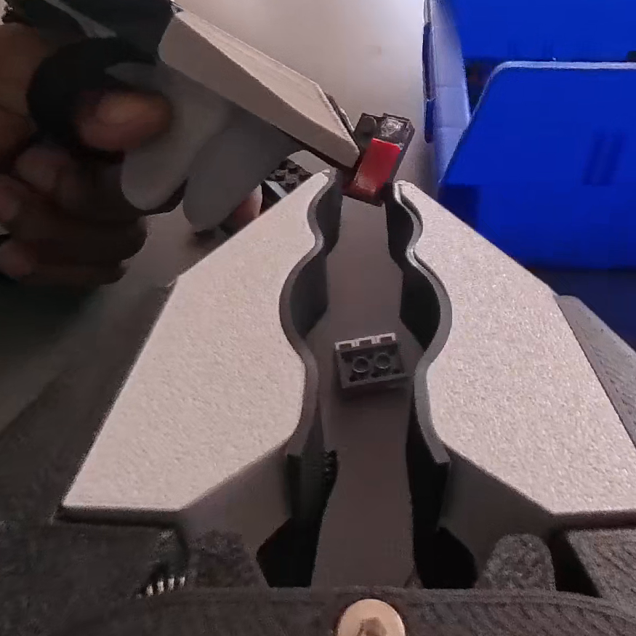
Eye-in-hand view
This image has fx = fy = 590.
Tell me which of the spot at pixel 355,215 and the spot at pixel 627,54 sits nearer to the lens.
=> Of the spot at pixel 355,215 and the spot at pixel 627,54, the camera is closer to the spot at pixel 355,215.
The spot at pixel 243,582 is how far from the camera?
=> In this image, the depth of the spot at pixel 243,582 is roughly 63 millimetres.
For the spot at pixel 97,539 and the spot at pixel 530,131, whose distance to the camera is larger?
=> Between the spot at pixel 97,539 and the spot at pixel 530,131, the object deeper in the scene is the spot at pixel 530,131.
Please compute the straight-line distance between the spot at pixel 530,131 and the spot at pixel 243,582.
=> The actual distance between the spot at pixel 530,131 and the spot at pixel 243,582 is close to 163 millimetres.
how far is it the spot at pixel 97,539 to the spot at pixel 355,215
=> The distance separating the spot at pixel 97,539 and the spot at pixel 355,215 is roughly 223 millimetres.
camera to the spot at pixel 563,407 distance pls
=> Seen from the camera, the spot at pixel 563,407 lies at a depth of 77 millimetres.
